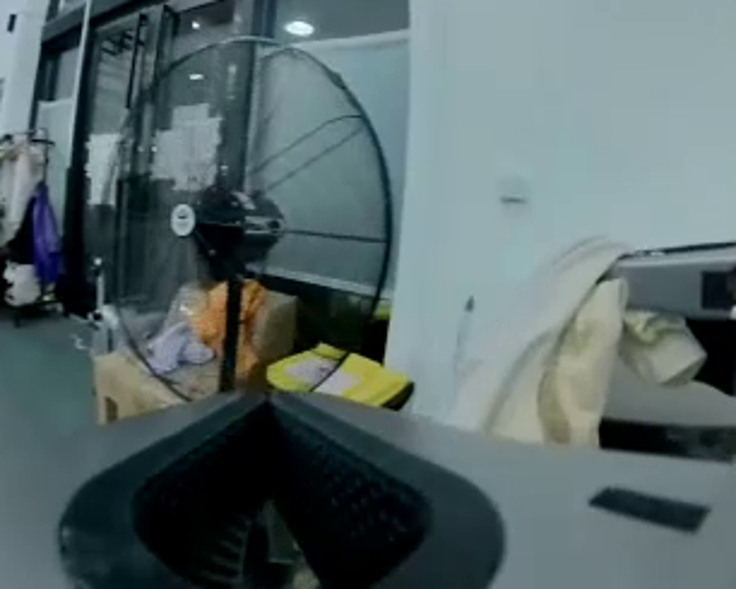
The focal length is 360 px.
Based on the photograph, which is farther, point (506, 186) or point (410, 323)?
point (410, 323)

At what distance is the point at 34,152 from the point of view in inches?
71.93

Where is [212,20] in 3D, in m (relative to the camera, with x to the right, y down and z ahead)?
(-0.884, -1.697, 1.697)

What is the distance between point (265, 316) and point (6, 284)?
7.803ft

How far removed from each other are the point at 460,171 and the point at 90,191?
2646 millimetres

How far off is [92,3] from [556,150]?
3.491m

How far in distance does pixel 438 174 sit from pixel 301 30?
4.020 ft

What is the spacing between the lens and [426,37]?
1.151m

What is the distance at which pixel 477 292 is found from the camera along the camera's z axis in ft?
4.315

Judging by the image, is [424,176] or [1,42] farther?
[1,42]

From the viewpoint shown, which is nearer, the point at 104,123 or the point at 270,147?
the point at 270,147

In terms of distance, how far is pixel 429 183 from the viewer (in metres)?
1.270

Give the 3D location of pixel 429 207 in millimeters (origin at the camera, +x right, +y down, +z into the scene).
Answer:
(222, -295, 1287)

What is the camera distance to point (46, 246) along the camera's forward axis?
198.6cm

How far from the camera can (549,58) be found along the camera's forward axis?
1.087 metres

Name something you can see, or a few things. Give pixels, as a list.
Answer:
- pedestal fan (265, 203)

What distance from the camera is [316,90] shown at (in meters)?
1.646

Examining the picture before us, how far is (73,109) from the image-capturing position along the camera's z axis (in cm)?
201.4
